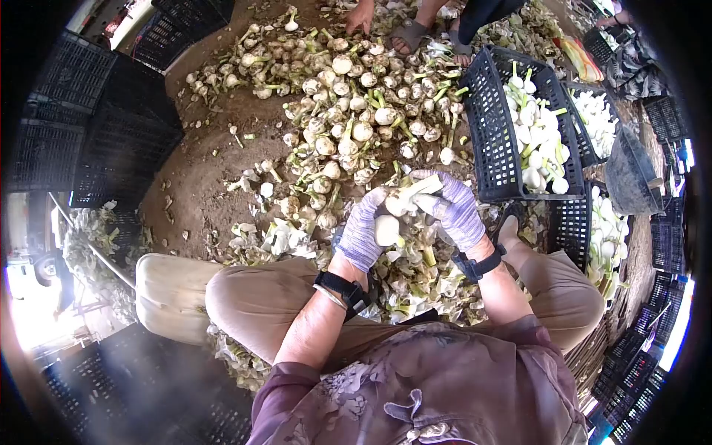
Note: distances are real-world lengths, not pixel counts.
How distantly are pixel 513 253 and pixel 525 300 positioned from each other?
0.981ft

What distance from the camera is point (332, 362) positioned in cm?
33.7

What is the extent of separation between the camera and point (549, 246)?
0.609 meters

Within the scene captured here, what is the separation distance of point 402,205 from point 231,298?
0.936ft

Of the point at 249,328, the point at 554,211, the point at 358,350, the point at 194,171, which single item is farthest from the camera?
the point at 194,171

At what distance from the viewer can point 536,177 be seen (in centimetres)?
46.4

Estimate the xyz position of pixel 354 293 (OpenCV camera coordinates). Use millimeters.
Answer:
(2, 103, 327)

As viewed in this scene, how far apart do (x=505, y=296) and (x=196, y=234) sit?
0.932m

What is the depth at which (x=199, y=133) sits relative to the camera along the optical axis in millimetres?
691

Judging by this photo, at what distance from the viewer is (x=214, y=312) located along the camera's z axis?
28.7 cm

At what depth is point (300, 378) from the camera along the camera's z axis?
24.2 centimetres

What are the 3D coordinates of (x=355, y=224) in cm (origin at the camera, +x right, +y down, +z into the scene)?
(0.4, 0.1, 31.6)

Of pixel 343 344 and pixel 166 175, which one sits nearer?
pixel 343 344

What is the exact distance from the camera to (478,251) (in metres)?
0.293

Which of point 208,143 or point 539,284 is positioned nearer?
point 539,284

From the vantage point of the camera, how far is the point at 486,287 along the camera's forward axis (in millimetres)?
293

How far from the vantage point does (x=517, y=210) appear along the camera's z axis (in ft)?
1.956

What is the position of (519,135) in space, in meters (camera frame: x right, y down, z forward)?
(0.475, -0.253, 0.486)

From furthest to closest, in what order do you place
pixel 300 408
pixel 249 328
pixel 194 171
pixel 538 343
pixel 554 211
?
pixel 194 171 > pixel 554 211 > pixel 249 328 > pixel 538 343 > pixel 300 408

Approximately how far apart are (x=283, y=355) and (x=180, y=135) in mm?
945

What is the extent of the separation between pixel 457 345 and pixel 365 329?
190 mm

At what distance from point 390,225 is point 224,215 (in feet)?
2.031

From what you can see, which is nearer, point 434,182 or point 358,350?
point 434,182
